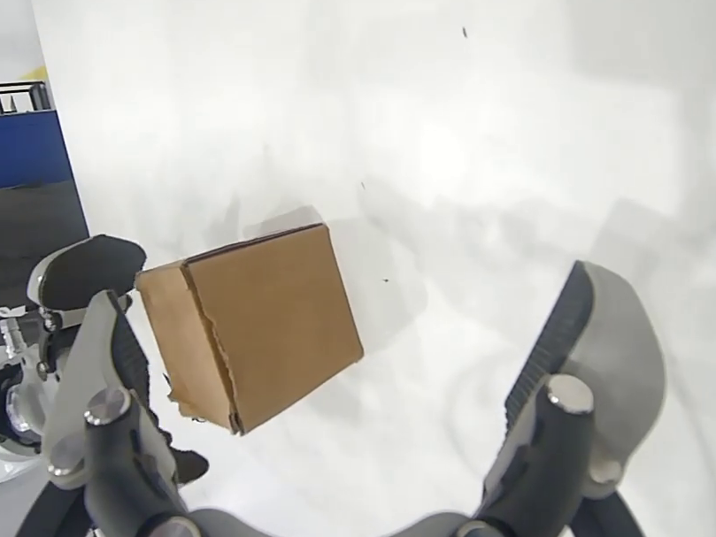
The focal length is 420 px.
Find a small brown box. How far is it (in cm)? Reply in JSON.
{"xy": [251, 323], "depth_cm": 19.3}
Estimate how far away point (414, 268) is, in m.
0.19
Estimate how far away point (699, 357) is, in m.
0.12
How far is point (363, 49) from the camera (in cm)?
17.9
